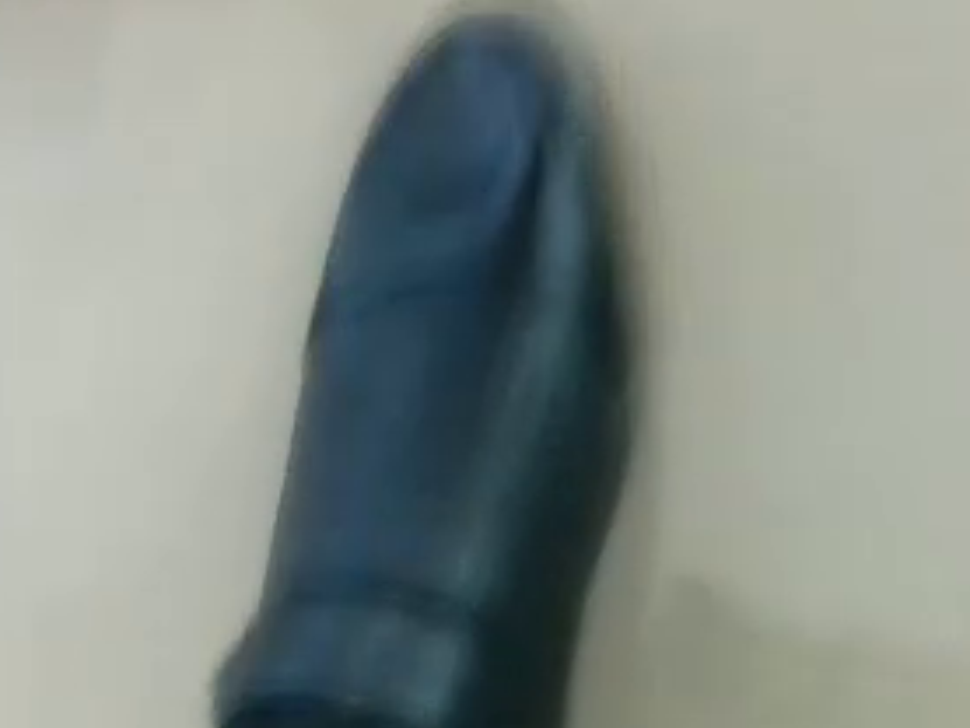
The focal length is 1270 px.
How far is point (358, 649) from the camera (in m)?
0.246
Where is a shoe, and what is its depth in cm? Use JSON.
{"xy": [390, 694], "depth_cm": 24.1}
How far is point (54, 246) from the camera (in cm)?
37.1
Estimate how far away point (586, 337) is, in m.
0.281
